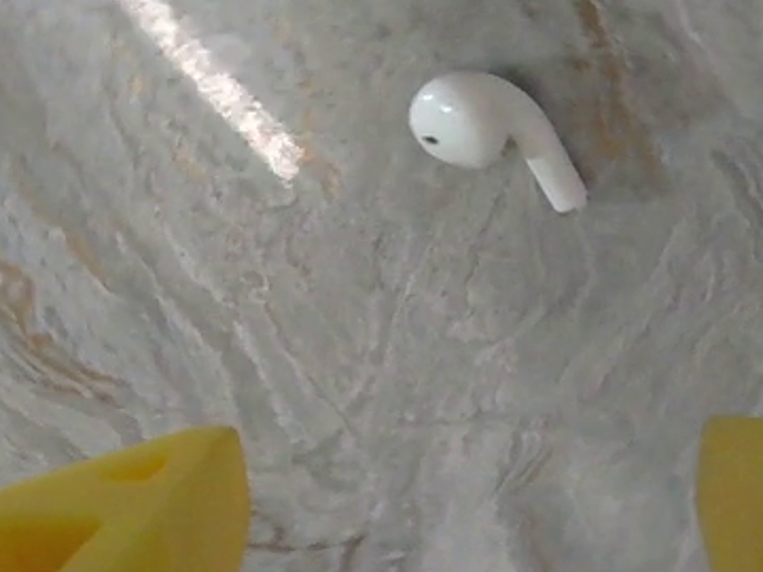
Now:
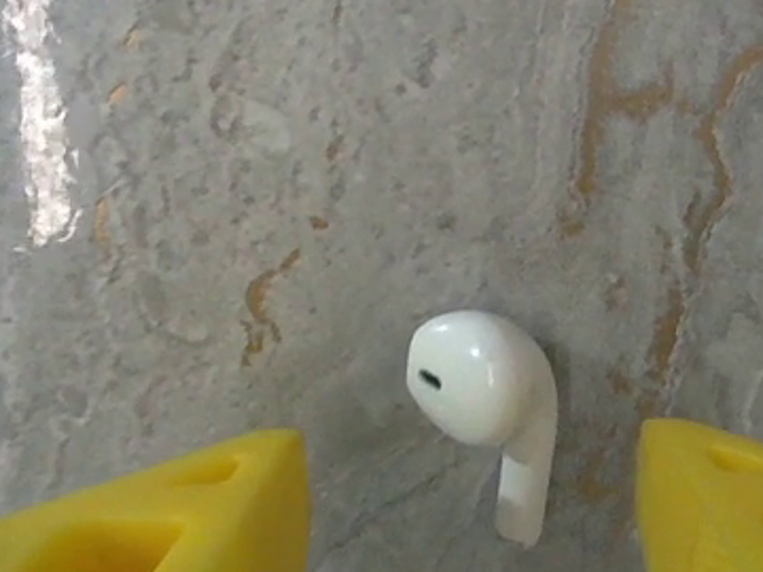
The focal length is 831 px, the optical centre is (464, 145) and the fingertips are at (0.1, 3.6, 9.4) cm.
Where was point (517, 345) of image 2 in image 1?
[471, 84]
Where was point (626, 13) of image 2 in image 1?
out of view
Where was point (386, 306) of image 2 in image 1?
[386, 109]
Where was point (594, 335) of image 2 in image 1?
[537, 42]
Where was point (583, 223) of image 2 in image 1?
out of view
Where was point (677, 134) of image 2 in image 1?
out of view
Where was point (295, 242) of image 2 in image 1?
[301, 106]
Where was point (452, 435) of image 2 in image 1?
[470, 167]
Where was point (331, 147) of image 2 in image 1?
[275, 33]
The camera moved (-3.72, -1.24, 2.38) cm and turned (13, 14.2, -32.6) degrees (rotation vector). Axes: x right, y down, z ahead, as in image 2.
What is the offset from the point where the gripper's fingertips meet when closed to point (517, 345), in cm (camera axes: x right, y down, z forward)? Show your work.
Match in image 1: (471, 84)
Lens distortion: small
With the camera's turn undone = (471, 84) rotated by (-13, -14.2, 32.6) degrees = (250, 220)
Disparity in x = 250 - 517 = -267 px
Pixels from centre = 250 - 464 = -214 px
Depth = (focal length * move right - pixels from centre * move ahead) / disparity = (831 * (-3.72) - (-214) * 2.38) / (-267) = (-3091.32 - (-509.32)) / (-267) = -2582 / (-267) = 9.7 cm
Right of the camera = (x - centre x) * depth / focal length = (517 - 464) * 9.7 / 831 = 0.6 cm
Down from the camera = (y - centre y) * depth / focal length = (345 - 145) * 9.7 / 831 = 2.3 cm
From the fingertips = (right, down, depth) - fingertips = (0.6, 2.3, 9.7) - (0.1, 3.6, 9.4) = (0.5, -1.3, 0.3) cm
Between the fingers? maybe
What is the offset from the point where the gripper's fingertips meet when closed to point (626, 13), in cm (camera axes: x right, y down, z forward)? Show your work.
Match in image 1: out of view, so can't triangulate
Estimated depth: about 9.8 cm
Right of the camera = (x - centre x) * depth / focal length = (626 - 464) * 9.8 / 831 = 1.9 cm
Down from the camera = (y - centre y) * depth / focal length = (13 - 145) * 9.8 / 831 = -1.6 cm
From the fingertips = (right, down, depth) - fingertips = (1.9, -1.6, 9.8) - (0.1, 3.6, 9.4) = (1.8, -5.2, 0.4) cm
Between the fingers? no
